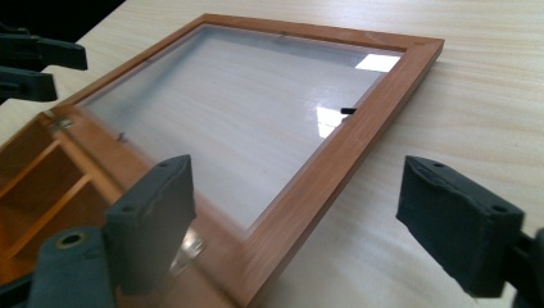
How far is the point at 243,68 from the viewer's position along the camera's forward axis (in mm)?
264

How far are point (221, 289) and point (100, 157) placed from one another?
137 mm

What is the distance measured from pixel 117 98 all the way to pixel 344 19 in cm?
25.6

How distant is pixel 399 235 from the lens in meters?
0.140

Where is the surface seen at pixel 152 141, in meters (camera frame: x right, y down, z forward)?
(-0.107, -0.011, 0.250)

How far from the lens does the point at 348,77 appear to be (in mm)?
211

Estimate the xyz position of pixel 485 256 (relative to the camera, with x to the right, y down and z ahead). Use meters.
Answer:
(0.049, 0.023, 0.063)

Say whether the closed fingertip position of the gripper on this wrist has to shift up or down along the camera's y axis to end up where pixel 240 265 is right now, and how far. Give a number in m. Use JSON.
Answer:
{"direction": "down", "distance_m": 0.033}

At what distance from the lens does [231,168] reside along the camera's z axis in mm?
201

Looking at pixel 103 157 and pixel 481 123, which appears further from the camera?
pixel 103 157

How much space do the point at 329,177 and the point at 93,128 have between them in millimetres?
186

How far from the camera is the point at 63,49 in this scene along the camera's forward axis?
268 millimetres

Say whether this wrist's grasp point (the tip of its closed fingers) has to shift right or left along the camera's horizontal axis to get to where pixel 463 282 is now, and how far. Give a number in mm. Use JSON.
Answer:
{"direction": "right", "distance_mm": 39}

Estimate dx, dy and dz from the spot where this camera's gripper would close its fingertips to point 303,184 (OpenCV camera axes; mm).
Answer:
(6, 8, 18)

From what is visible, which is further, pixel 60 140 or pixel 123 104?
pixel 123 104

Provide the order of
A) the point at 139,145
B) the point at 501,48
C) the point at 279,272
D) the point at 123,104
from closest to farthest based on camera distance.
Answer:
the point at 279,272
the point at 501,48
the point at 139,145
the point at 123,104

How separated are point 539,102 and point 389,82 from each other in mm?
78

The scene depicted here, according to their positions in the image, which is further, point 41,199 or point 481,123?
point 41,199

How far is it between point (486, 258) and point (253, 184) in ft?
0.454

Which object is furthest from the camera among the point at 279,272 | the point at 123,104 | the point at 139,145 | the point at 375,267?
the point at 123,104

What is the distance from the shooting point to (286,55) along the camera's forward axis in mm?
252

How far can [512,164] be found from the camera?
0.140m

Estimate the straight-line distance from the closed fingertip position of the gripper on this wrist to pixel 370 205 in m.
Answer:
0.065

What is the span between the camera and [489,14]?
0.653 ft

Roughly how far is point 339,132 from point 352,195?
3.7 cm

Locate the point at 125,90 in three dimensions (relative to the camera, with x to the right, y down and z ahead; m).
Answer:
(-0.168, -0.073, 0.319)

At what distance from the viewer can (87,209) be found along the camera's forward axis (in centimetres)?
16.7
